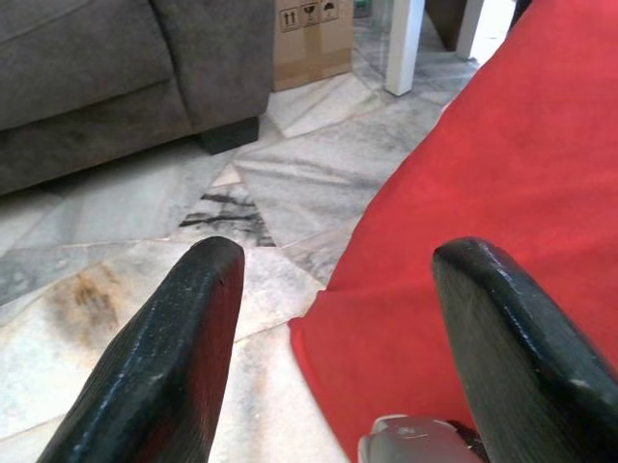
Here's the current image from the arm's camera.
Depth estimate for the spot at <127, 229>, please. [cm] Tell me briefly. It's 75.9 centimetres away.
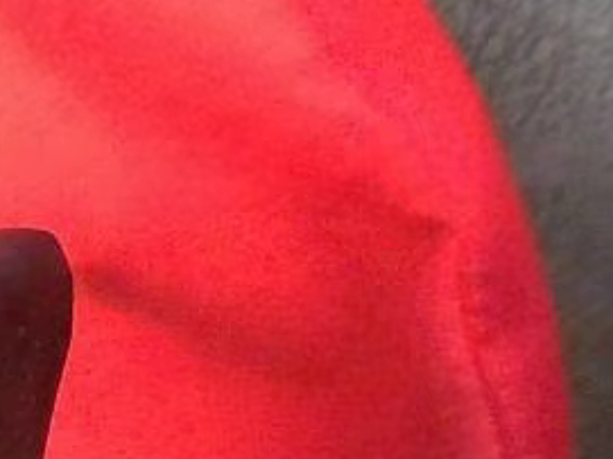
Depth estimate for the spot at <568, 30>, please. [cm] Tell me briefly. It's 11.5 centimetres away.
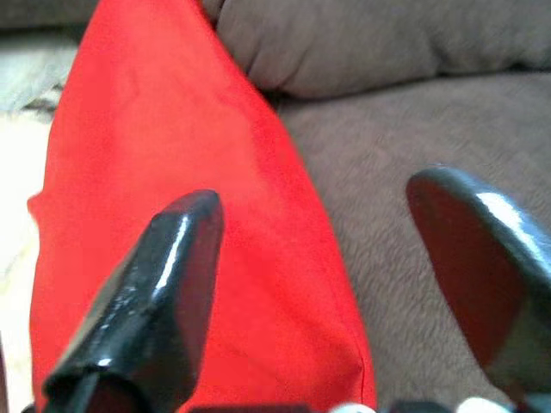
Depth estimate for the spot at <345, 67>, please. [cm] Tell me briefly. It's 22.7 centimetres away.
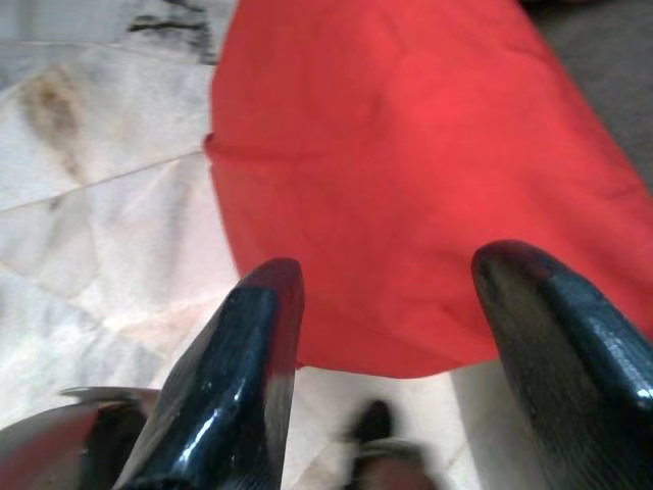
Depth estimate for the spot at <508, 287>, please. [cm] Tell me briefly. It's 8.3 centimetres away.
